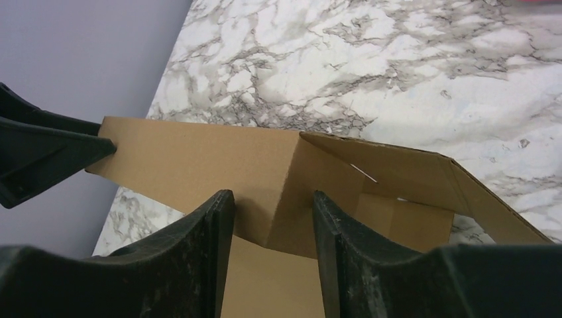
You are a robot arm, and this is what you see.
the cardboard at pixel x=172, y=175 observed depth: 192 millimeters
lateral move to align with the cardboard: 68 millimeters left
